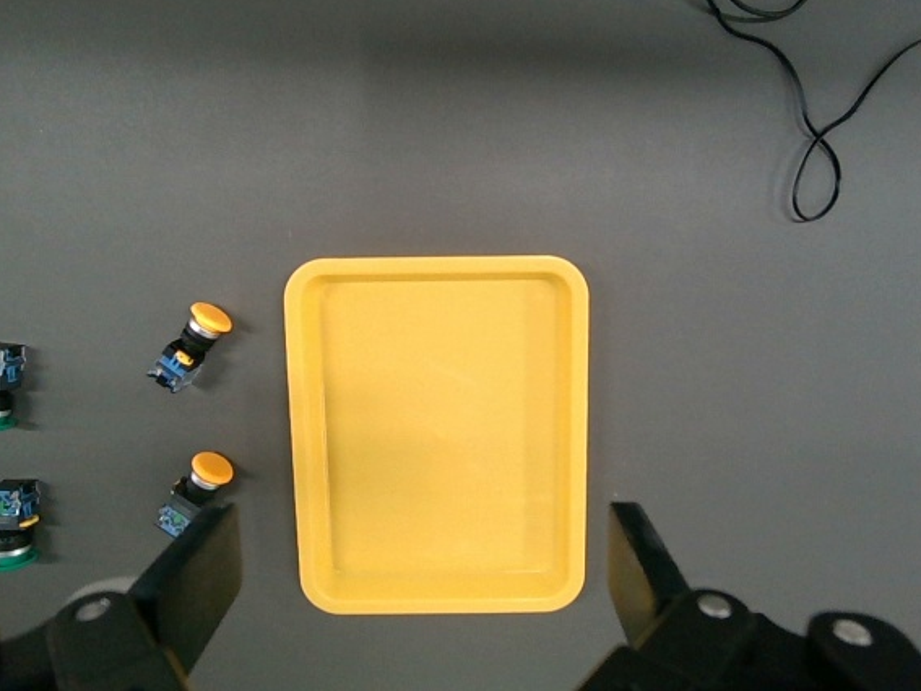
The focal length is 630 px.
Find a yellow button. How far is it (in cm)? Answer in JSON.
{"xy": [211, 467], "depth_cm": 58.3}
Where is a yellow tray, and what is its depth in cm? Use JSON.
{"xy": [439, 378], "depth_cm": 58.4}
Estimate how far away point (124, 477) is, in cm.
60.8
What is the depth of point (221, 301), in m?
0.58
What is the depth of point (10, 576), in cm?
62.4
